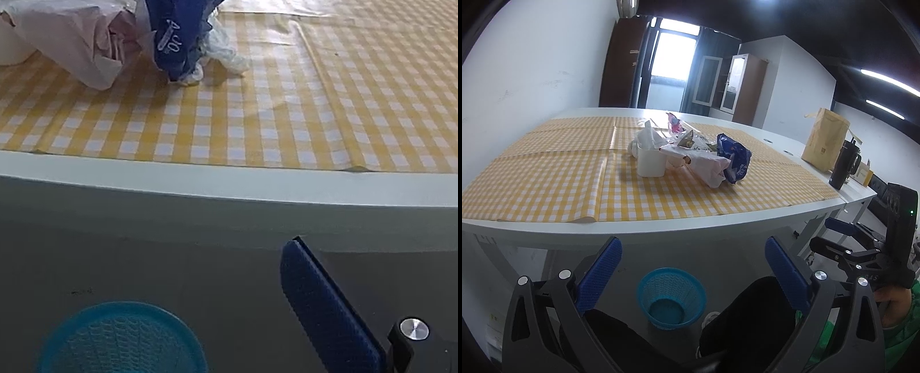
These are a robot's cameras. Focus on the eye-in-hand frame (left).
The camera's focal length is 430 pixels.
How far away does the tabletop at column 250, row 185 sit from the point where this was shot? Tell me briefly. About 235 millimetres from the camera.
How far away does point column 91, row 147 sit from the point where this was shot? Tell me briefly. About 250 millimetres from the camera.
How far away does point column 439, row 32 sit from the point where this was shot? Tell me briefly. About 443 millimetres from the camera.
